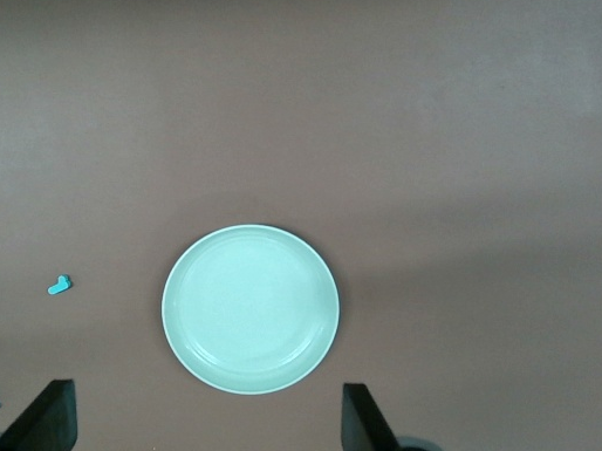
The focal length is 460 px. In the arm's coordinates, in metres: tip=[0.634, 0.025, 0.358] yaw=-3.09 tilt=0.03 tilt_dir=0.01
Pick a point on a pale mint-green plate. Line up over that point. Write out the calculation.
Pale mint-green plate: pixel (248, 299)
Where the gripper would land: (239, 245)
Error right in the image ≈ 0.011 m
Error up in the image ≈ -0.064 m
Image right, in the arm's axes = (cos(yaw), sin(yaw)) = (cos(-3.09), sin(-3.09)) = (-0.999, -0.052)
Image up, in the arm's axes = (-sin(yaw), cos(yaw)) = (0.052, -0.999)
Move = error right × image right + error up × image up = 0.011 × (-0.999, -0.052) + (-0.064) × (0.052, -0.999) = (-0.014, 0.063) m
Goal = tip + move = (0.634, 0.025) + (-0.014, 0.063) = (0.620, 0.088) m
Length of the move = √((-0.014)² + 0.063²) = 0.065 m
Lined up already (within 0.02 m)? 0.065 ≥ 0.02, so no
